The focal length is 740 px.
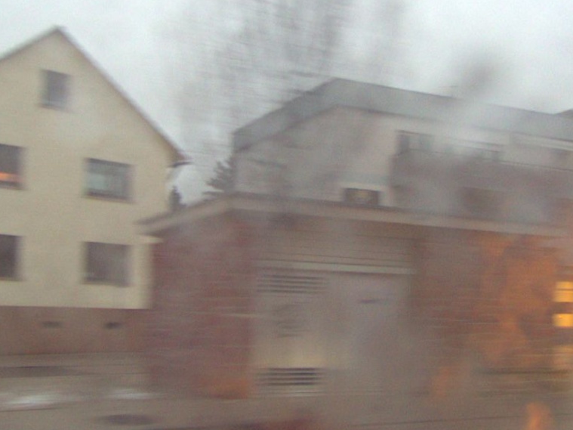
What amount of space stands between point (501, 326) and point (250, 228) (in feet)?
17.1

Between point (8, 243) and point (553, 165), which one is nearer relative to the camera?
point (8, 243)

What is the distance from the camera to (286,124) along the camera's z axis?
7933 mm

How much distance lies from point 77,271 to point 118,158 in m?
4.04

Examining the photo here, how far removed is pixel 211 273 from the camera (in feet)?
38.6

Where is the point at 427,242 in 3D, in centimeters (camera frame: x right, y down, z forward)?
(239, 48, 1298)

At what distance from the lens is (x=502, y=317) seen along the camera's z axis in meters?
13.6

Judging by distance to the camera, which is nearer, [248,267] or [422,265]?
[248,267]

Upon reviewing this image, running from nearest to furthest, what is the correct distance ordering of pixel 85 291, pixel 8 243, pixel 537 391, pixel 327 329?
pixel 327 329, pixel 537 391, pixel 8 243, pixel 85 291

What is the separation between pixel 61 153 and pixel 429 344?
15032 mm

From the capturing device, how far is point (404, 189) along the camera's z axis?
3238cm

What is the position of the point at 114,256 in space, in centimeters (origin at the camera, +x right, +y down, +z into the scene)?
(-537, 122, 2282)

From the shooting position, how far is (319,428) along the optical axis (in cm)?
726

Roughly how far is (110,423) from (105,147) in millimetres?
17520

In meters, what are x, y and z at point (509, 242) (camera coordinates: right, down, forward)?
(3.99, 0.52, 13.82)

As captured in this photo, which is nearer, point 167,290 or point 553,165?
point 167,290

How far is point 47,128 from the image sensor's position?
2342 centimetres

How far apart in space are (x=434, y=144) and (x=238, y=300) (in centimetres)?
2343

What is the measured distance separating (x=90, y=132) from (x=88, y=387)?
14641 mm

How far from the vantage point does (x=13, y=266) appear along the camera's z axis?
22331 millimetres

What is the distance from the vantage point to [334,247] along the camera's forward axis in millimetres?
12368

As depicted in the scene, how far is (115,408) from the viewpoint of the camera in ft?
30.5

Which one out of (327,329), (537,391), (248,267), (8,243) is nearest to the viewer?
(248,267)
